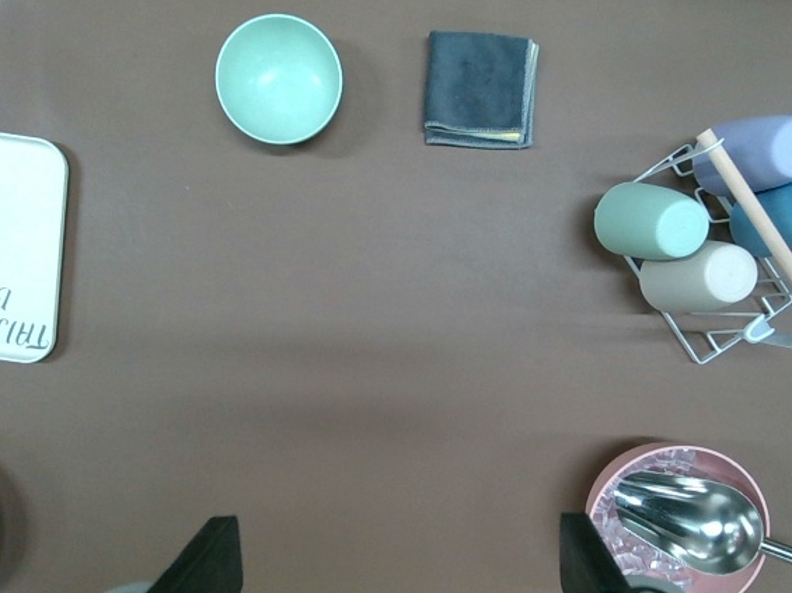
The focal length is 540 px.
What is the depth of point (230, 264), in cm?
64.5
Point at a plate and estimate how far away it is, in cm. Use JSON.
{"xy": [24, 167], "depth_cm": 63.1}
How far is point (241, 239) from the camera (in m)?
0.642
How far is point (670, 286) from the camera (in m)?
0.540
